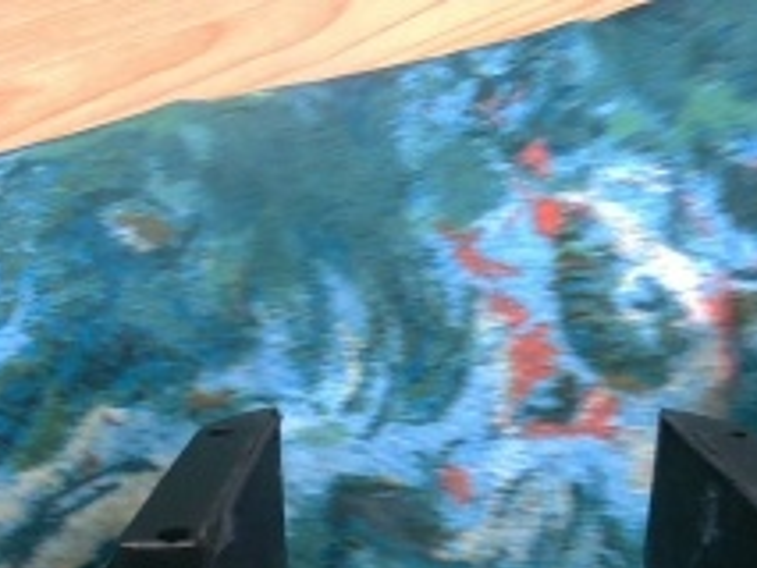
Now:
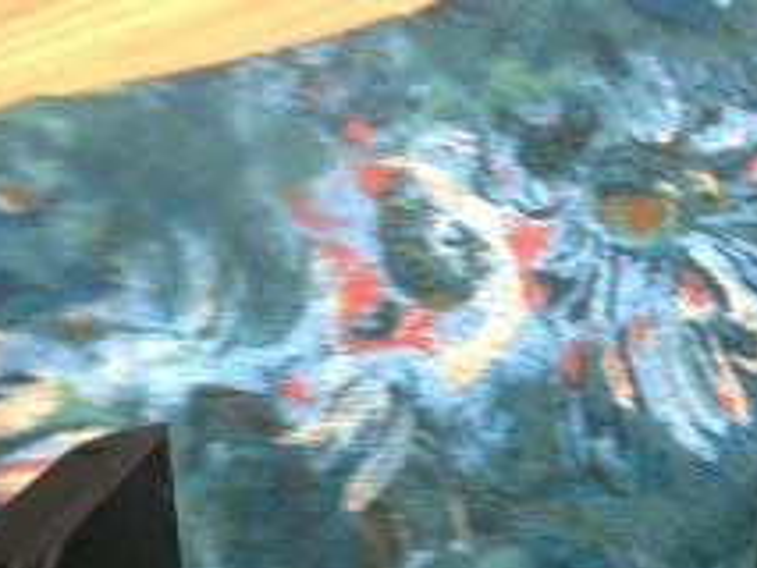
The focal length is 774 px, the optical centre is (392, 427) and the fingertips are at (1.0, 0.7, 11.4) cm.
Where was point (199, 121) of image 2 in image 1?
[359, 139]
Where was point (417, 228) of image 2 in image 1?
[600, 284]
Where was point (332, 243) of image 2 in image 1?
[501, 295]
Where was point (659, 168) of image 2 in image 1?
out of view
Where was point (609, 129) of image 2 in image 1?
out of view
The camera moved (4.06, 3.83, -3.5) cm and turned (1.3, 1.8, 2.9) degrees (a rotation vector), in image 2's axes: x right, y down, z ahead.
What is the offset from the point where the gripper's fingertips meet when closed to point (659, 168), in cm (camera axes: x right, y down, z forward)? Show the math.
In image 1: out of view, so can't triangulate
Estimated depth ≈ 19.8 cm
Right of the camera = (x - centre x) × depth / focal length = (659 - 392) × 19.8 / 774 = 6.8 cm
Down from the camera = (y - centre y) × depth / focal length = (168 - 427) × 19.8 / 774 = -6.6 cm
Offset = (right, down, depth) - fingertips = (6.8, -6.6, 19.8) - (1.0, 0.7, 11.4) = (5.8, -7.3, 8.4) cm
Between the fingers? no
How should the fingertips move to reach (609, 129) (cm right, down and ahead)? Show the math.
In image 1: out of view, so can't triangulate
Estimated depth ≈ 20.4 cm
Right of the camera = (x - centre x) × depth / focal length = (609 - 392) × 20.4 / 774 = 5.7 cm
Down from the camera = (y - centre y) × depth / focal length = (129 - 427) × 20.4 / 774 = -7.9 cm
Offset = (right, down, depth) - fingertips = (5.7, -7.9, 20.4) - (1.0, 0.7, 11.4) = (4.7, -8.6, 9.0) cm
Between the fingers? no
